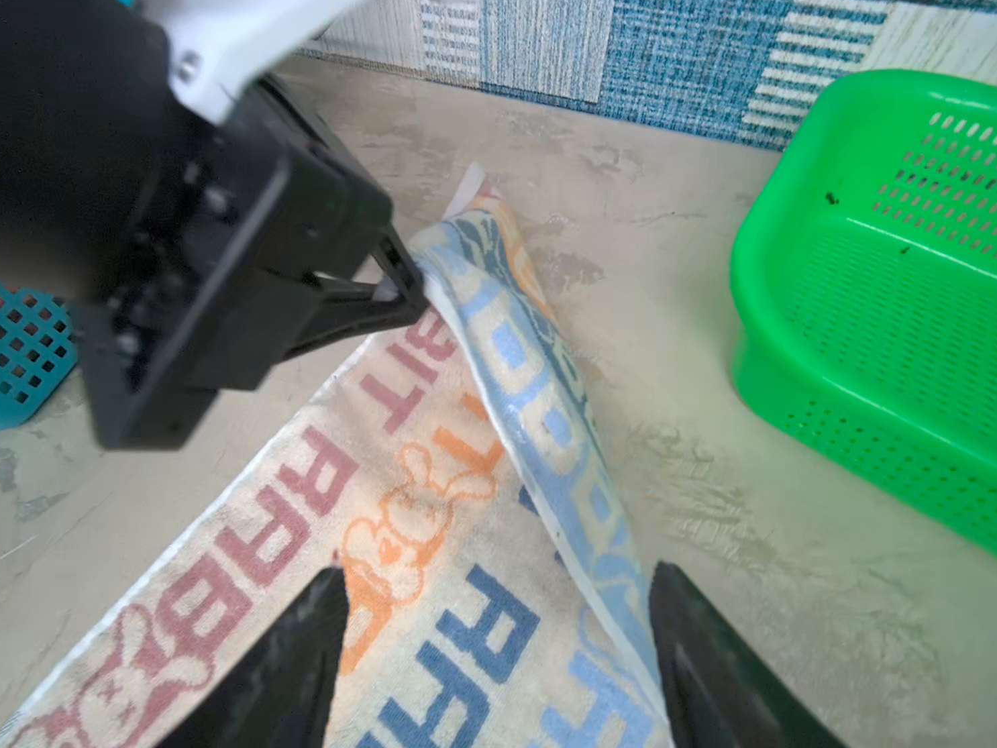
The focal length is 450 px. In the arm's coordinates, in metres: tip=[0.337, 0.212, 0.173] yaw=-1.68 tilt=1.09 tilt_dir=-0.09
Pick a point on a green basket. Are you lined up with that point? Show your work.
Green basket: at (942, 249)
Where the gripper would land if lowered vertically: (502, 647)
Error right in the image ≈ 0.328 m
Error up in the image ≈ 0.230 m
Image right, in the arm's axes = (cos(yaw), sin(yaw)) = (cos(-1.68), sin(-1.68)) = (-0.109, -0.994)
Image up, in the arm's axes = (-sin(yaw), cos(yaw)) = (0.994, -0.109)
Move = error right · image right + error up · image up = 0.328 · (-0.109, -0.994) + 0.230 · (0.994, -0.109) = (0.193, -0.351) m
Goal = tip + move = (0.337, 0.212) + (0.193, -0.351) = (0.530, -0.139) m
Length of the move = √(0.193² + (-0.351)²) = 0.401 m
Lined up (within 0.02 m)? 0.401 ≥ 0.02, so no
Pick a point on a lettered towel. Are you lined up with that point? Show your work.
Lettered towel: at (423, 475)
Where the gripper would land if lowered vertically: (502, 647)
Error right in the image ≈ -0.046 m
Error up in the image ≈ 0.081 m
Image right, in the arm's axes = (cos(yaw), sin(yaw)) = (cos(-1.68), sin(-1.68)) = (-0.109, -0.994)
Image up, in the arm's axes = (-sin(yaw), cos(yaw)) = (0.994, -0.109)
Move = error right · image right + error up · image up = -0.046 · (-0.109, -0.994) + 0.081 · (0.994, -0.109) = (0.086, 0.037) m
Goal = tip + move = (0.337, 0.212) + (0.086, 0.037) = (0.423, 0.249) m
Length of the move = √(0.086² + 0.037²) = 0.094 m
Lined up (within 0.02 m)? 0.094 ≥ 0.02, so no
